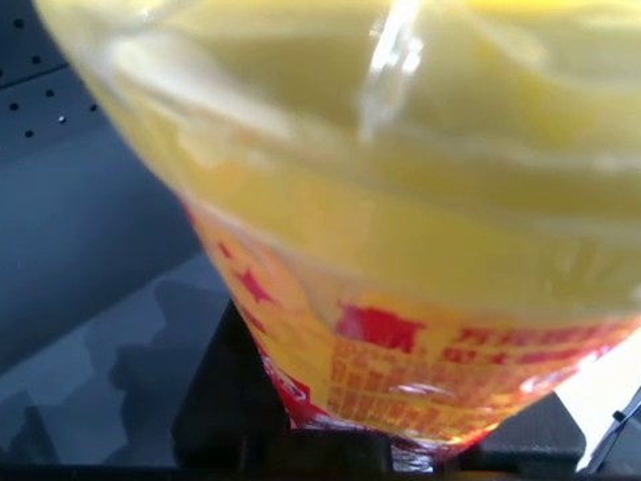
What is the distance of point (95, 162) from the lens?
321mm

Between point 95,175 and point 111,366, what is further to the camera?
point 95,175

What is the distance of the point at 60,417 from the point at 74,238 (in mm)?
114

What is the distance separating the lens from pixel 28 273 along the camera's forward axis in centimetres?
26.3

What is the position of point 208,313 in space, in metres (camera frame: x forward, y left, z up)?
(0.267, 0.069, -0.045)

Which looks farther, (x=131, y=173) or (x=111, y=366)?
(x=131, y=173)

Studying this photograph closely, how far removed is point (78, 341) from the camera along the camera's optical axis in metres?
0.24

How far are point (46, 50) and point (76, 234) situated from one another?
4.96 inches

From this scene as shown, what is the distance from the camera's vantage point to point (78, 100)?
12.64 inches

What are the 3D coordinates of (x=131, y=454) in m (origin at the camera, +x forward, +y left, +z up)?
(0.217, 0.096, -0.109)

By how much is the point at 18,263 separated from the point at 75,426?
0.11 m

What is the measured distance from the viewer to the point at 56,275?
0.26 meters

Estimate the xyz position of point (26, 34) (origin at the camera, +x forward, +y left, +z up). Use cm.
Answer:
(27.5, 18.8, 13.2)

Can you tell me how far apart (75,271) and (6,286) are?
0.04m

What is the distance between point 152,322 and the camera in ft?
0.84

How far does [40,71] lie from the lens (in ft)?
0.96

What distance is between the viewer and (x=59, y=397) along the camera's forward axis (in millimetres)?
226

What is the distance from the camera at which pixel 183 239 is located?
294mm

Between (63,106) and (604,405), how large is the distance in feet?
1.83

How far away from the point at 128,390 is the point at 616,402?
463 mm
